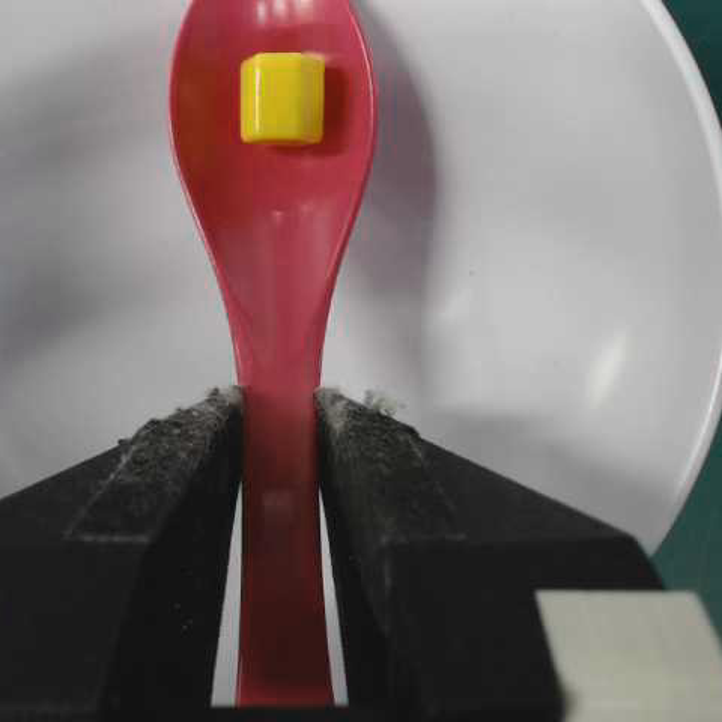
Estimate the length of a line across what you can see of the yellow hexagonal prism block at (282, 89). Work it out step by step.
Physical size ≈ 1.5 cm
Edges: (282, 53), (282, 143)
Size in pixels = 143 − 53 = 90 px
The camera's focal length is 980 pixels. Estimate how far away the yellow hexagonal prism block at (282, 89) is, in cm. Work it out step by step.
Distance = focal length × physical size ÷ size in pixels = 980 × 1.5 ÷ 90 = 16.3 cm
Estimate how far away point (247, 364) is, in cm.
16.7
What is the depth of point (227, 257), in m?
0.17
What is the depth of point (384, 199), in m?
0.20
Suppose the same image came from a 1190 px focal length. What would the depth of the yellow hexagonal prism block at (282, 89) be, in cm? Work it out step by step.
Distance = focal length × physical size ÷ size in pixels = 1190 × 1.5 ÷ 90 = 19.8 cm
